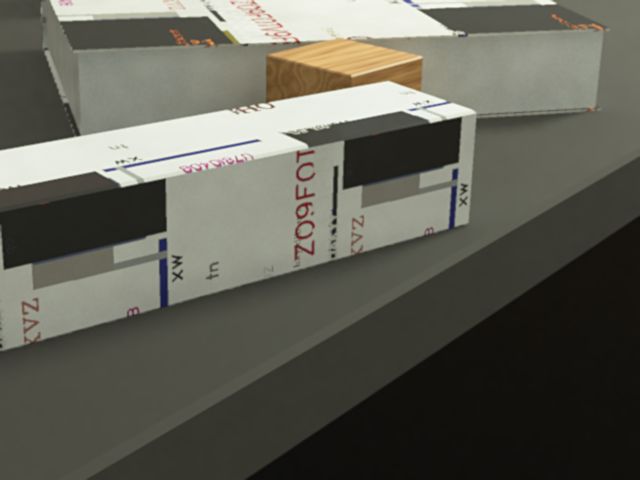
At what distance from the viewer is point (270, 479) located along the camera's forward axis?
1.490 meters

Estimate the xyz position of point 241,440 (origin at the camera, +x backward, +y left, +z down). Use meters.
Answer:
(-0.314, 0.019, 0.049)

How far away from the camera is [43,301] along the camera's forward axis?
12.62 inches

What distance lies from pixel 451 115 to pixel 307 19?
0.150 metres

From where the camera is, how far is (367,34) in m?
0.500

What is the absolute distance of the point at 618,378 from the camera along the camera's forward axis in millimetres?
1173

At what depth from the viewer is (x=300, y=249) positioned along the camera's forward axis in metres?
0.367

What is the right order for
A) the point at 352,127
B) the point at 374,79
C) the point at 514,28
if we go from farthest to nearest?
the point at 514,28 → the point at 374,79 → the point at 352,127

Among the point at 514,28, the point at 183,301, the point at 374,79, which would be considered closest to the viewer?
the point at 183,301

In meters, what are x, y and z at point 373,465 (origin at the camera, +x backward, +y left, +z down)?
(-1.386, -0.058, 0.243)

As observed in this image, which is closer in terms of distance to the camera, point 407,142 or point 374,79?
point 407,142

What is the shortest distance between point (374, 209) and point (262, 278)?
0.042 metres

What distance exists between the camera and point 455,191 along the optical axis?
39.9cm

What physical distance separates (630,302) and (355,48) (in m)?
0.743

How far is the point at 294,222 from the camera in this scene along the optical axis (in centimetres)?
36.3

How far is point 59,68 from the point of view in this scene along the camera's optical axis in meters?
0.551

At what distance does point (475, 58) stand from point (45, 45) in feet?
0.701

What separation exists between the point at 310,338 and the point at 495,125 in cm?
20.6

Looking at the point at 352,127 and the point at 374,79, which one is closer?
the point at 352,127

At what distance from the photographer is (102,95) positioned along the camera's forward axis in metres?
0.475

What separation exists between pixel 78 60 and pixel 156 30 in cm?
4.1

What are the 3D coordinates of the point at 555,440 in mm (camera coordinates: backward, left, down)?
(-1234, -226, 192)

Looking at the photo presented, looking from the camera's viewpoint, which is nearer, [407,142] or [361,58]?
[407,142]
